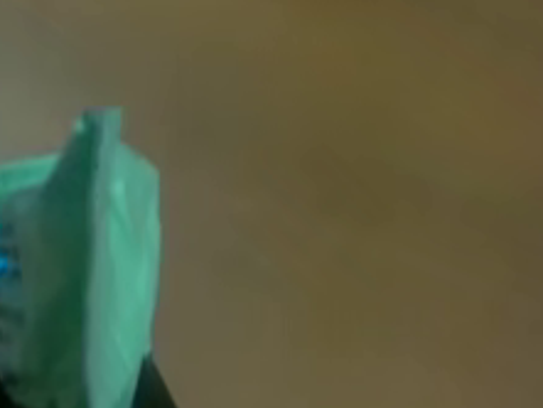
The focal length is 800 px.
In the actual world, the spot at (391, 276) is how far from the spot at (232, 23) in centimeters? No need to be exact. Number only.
17
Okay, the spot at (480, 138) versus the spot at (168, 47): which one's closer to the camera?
spot at (168, 47)
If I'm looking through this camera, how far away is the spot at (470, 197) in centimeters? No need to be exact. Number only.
52
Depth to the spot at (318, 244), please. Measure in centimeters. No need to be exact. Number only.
46
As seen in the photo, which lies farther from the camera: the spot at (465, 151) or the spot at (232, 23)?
spot at (465, 151)
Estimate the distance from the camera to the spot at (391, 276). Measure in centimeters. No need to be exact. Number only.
48
